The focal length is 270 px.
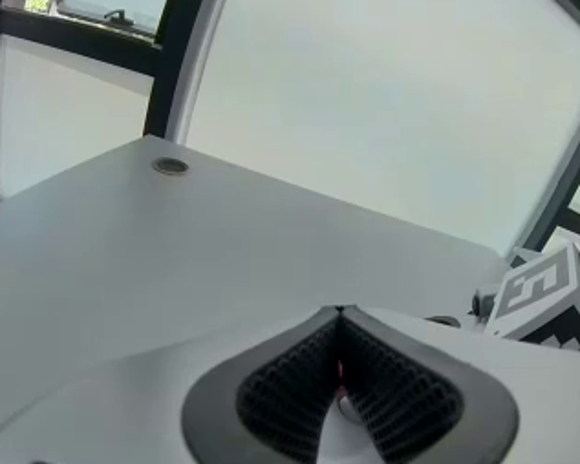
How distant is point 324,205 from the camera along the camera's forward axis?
54.4 cm

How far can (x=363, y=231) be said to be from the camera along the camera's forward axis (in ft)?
1.638

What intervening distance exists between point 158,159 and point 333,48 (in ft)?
2.048

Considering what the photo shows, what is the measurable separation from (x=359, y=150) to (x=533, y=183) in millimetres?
859

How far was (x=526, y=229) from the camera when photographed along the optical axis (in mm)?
1051

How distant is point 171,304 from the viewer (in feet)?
0.836

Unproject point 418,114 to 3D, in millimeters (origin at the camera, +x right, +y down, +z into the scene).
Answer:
(436, -397, 814)

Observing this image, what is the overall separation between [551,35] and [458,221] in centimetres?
89.3

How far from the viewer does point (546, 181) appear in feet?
3.066

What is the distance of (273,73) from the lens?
77.3cm

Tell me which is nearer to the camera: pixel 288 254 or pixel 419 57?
pixel 288 254

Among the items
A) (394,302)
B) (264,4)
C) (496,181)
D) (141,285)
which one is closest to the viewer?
(141,285)

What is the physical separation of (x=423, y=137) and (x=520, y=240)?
787 millimetres

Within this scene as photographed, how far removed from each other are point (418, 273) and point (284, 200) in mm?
266

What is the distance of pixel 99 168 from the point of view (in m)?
0.381

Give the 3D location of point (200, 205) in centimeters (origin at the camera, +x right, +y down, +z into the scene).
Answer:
(-13.1, -3.6, 40.2)

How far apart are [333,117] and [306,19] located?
0.330m

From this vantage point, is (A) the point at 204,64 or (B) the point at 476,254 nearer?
(B) the point at 476,254

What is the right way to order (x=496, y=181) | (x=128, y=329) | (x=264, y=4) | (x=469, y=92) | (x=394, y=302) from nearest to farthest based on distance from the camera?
(x=128, y=329)
(x=394, y=302)
(x=264, y=4)
(x=469, y=92)
(x=496, y=181)

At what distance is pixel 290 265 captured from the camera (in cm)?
35.7

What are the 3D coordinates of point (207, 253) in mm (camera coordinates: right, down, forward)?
(-96, 26, 328)

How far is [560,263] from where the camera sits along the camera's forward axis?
126 mm
